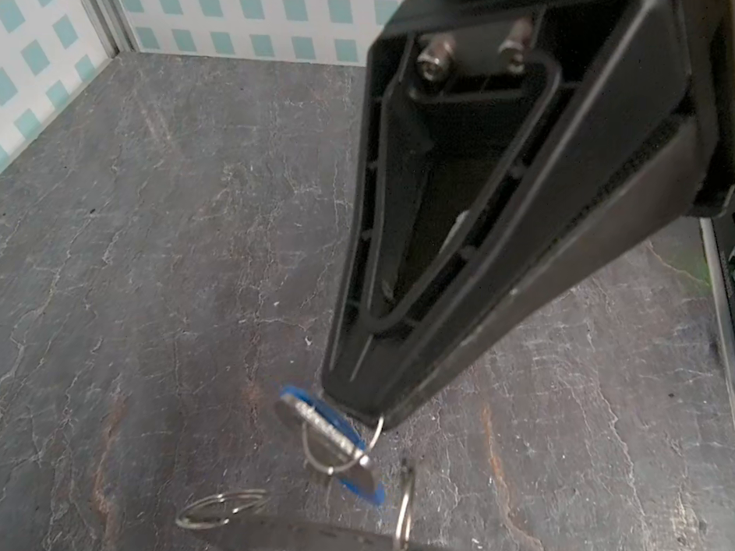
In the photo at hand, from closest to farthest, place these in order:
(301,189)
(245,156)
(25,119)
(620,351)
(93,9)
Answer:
(620,351) < (301,189) < (245,156) < (25,119) < (93,9)

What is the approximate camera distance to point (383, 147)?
112 mm

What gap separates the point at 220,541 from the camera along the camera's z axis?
32.0 centimetres

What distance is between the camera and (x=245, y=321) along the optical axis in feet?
1.40

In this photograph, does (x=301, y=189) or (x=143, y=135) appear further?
(x=143, y=135)

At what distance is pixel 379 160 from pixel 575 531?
28.2cm

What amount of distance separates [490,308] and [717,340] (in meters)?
0.36

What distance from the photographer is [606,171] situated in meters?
0.09

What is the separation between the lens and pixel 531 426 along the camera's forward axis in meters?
0.35

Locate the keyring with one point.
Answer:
[406, 508]

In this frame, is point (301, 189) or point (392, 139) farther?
point (301, 189)

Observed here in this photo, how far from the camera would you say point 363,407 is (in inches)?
3.54

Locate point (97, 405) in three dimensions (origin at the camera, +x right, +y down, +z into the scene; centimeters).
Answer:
(-19.8, 9.0, 39.5)

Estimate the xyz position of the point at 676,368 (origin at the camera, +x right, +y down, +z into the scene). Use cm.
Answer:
(22.1, 6.2, 36.0)

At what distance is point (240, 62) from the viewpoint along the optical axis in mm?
683

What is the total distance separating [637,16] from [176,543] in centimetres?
35.2

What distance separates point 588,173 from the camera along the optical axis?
88 mm

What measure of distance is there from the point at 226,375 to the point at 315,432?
1.045 ft
